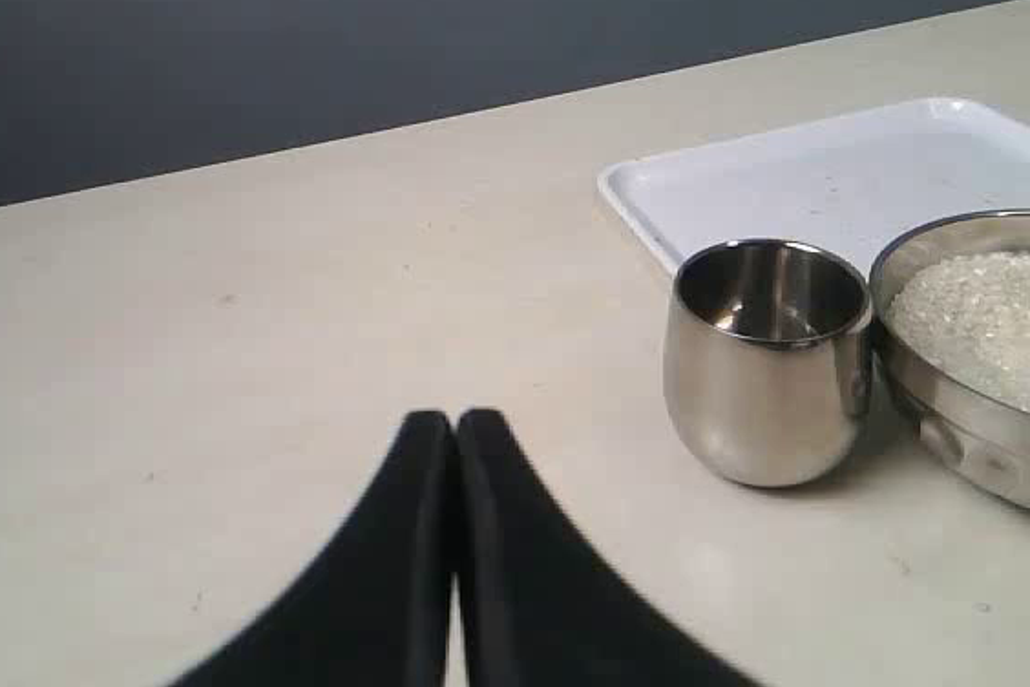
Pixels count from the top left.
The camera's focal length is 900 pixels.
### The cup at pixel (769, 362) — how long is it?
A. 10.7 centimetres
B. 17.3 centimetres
A.

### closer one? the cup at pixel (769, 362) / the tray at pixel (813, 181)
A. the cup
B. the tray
A.

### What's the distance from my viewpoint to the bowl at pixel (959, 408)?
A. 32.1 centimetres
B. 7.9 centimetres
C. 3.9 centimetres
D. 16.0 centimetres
A.

